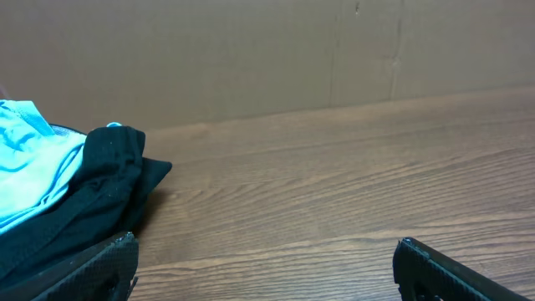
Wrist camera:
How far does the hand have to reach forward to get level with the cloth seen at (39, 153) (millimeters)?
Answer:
187 mm
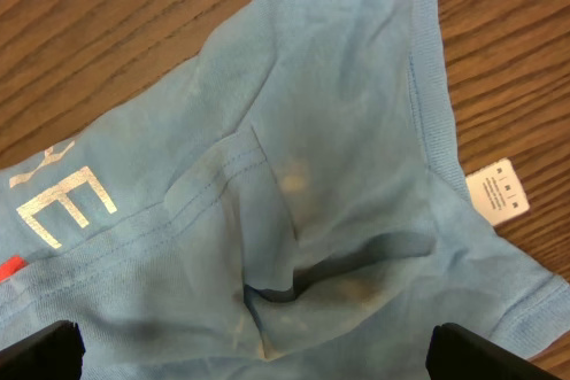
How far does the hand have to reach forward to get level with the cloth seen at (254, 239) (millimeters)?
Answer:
66 mm
